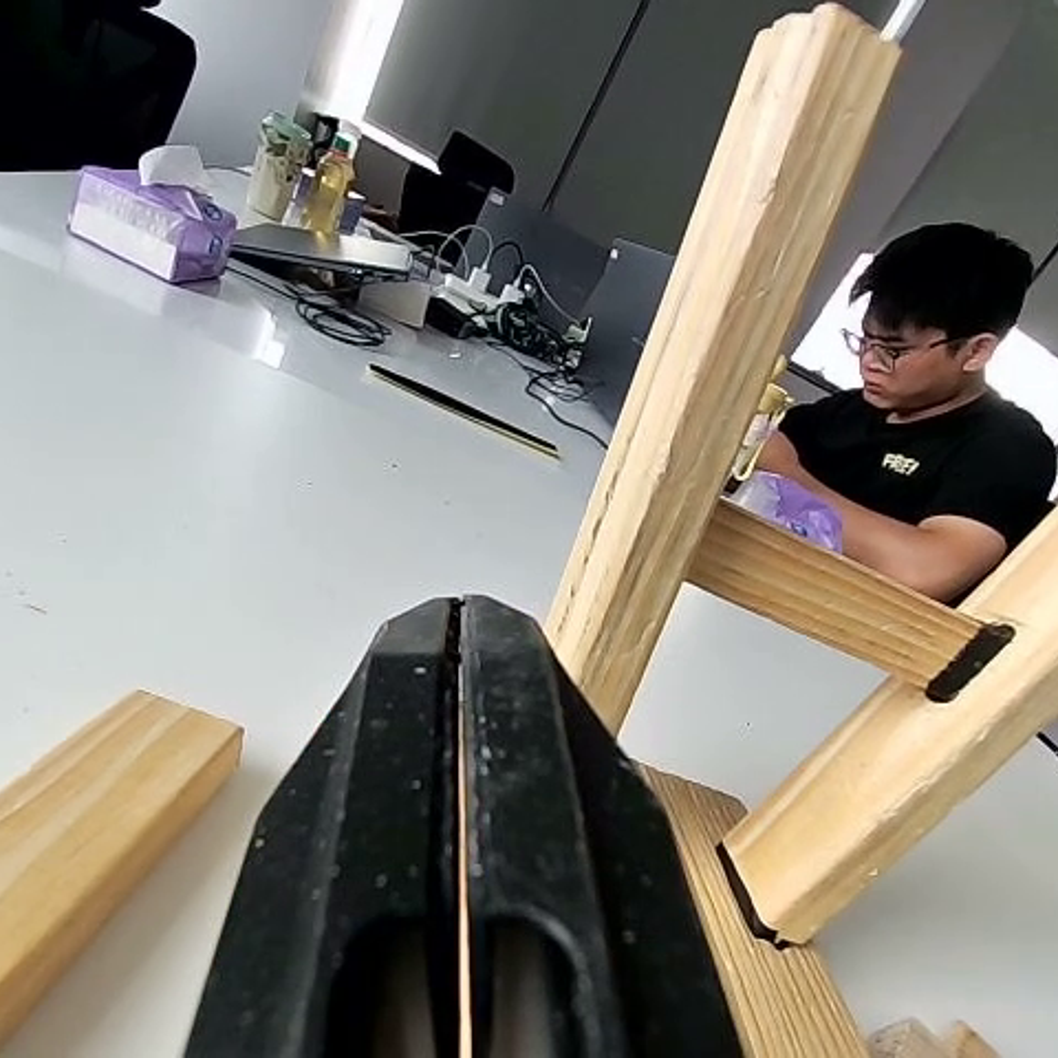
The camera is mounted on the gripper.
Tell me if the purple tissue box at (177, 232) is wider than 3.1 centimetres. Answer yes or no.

yes

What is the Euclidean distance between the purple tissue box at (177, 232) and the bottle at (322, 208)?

~61.5 centimetres

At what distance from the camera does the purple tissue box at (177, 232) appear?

~57.9 centimetres

